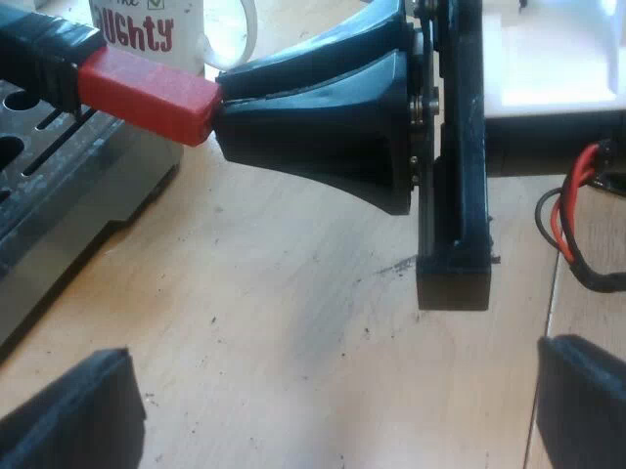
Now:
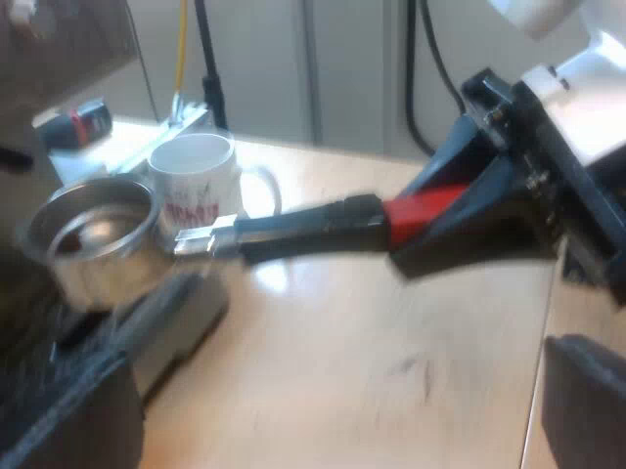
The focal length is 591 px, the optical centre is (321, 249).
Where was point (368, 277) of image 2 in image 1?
hidden
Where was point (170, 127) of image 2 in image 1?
out of view
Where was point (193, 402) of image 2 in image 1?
[129, 284]
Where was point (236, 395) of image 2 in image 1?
[187, 280]
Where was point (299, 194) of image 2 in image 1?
[272, 33]
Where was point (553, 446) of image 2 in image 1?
on the gripper
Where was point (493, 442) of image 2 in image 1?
[505, 366]
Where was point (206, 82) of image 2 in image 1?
out of view
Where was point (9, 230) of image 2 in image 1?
out of view
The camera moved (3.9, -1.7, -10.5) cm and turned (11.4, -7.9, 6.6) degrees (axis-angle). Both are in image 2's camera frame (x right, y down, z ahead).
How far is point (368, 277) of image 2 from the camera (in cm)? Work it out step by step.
In image 1: hidden, so can't triangulate
Depth ≈ 53.8 cm
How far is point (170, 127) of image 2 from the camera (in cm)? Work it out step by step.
In image 1: out of view, so can't triangulate
Depth ≈ 75.5 cm
